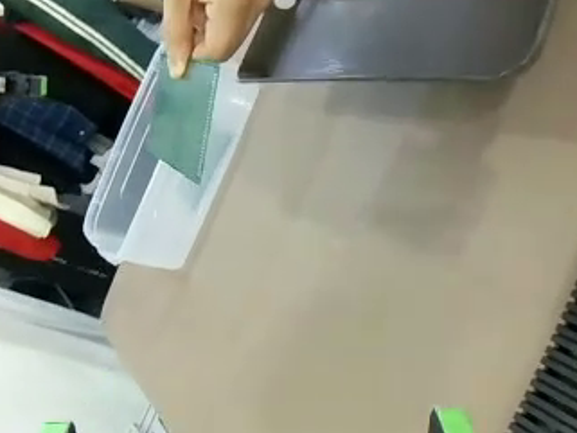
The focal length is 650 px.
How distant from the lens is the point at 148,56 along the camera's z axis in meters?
1.904

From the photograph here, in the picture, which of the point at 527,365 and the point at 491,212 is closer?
the point at 527,365

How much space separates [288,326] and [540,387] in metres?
0.313

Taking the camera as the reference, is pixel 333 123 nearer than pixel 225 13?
No

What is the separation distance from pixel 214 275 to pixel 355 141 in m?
0.258

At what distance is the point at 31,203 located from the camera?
201.1 cm

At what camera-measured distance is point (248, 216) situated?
792 millimetres

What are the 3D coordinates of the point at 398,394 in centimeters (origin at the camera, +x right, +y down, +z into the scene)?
(9.0, 14.3, 50.7)

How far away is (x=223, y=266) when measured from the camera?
0.798 metres

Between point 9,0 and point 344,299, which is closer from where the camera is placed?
point 344,299

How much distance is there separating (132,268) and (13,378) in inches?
45.98

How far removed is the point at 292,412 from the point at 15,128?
62.24 inches

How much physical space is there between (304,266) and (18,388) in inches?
63.37

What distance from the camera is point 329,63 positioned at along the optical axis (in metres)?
0.547

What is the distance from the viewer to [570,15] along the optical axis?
49.2 cm

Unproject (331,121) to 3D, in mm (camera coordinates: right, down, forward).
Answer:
(49, -106, 719)

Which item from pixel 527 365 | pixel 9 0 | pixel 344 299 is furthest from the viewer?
pixel 9 0

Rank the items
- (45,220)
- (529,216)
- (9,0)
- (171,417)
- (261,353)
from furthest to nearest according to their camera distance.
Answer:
(45,220) > (9,0) > (171,417) > (261,353) > (529,216)

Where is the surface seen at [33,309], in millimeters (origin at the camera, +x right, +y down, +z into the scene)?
(-963, 350, 2305)

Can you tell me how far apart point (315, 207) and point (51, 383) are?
1624mm

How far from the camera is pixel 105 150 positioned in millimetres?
2025

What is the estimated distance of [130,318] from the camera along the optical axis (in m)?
0.964

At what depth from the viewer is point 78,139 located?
195.4 centimetres
